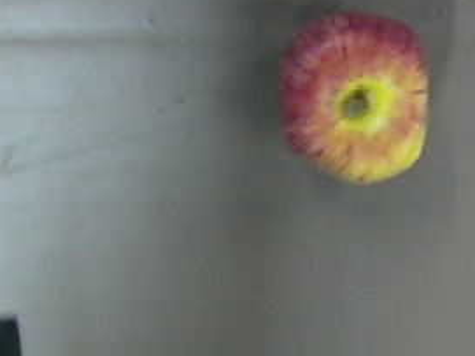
**Please report the distance between the lens and the apple at <353, 67>.**
30.7 centimetres.

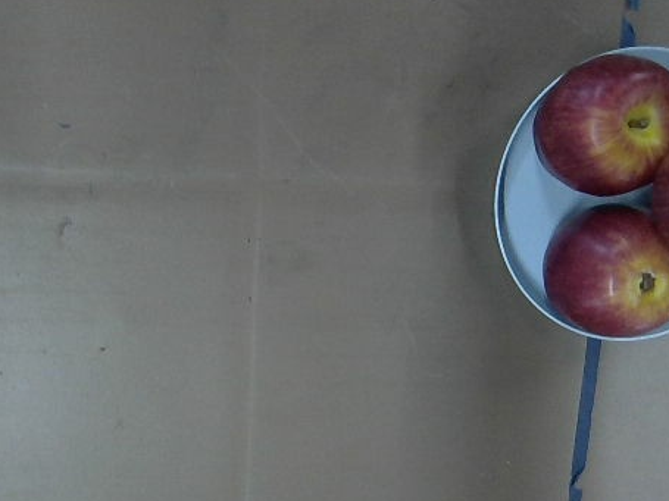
**Please report the distance between the lens and the apple at <616, 110>.**
36.5 centimetres.

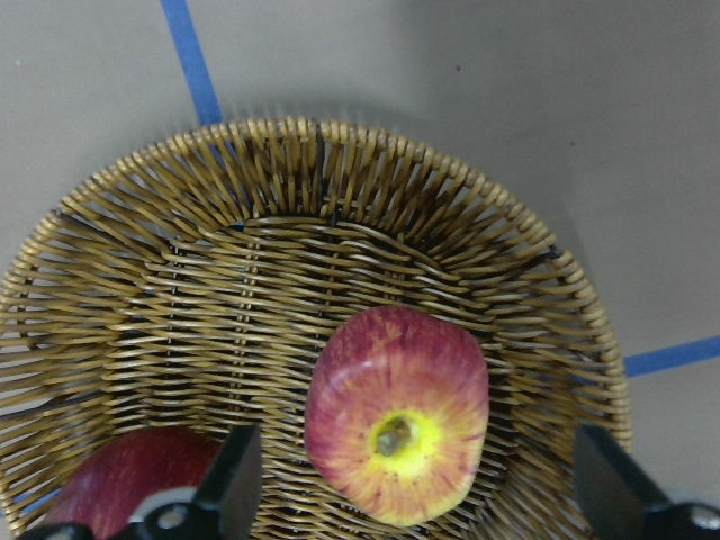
**Please report the distance between the lens and the basket at <181, 291>.**
22.2 centimetres.

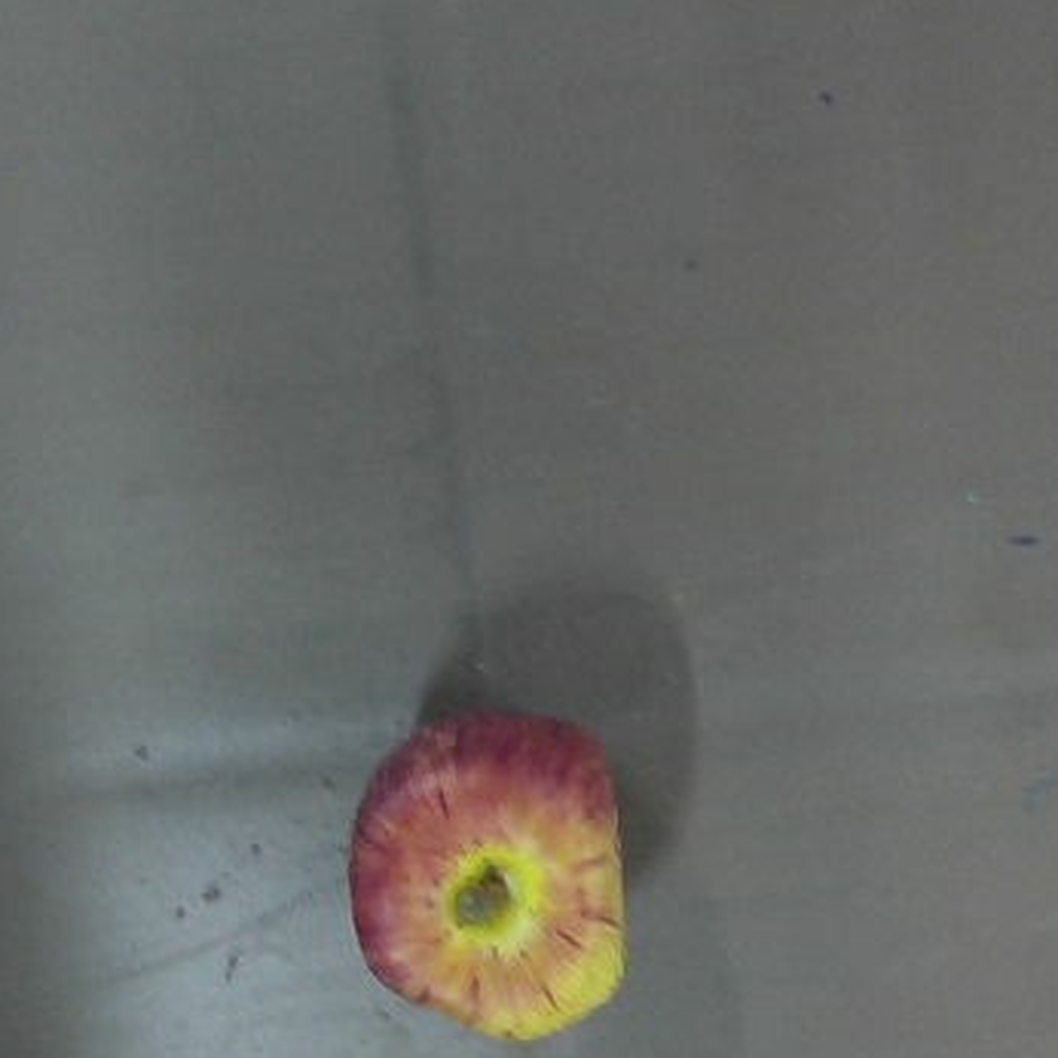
**Please report the distance between the lens and the apple at <484, 839>.**
29.3 centimetres.

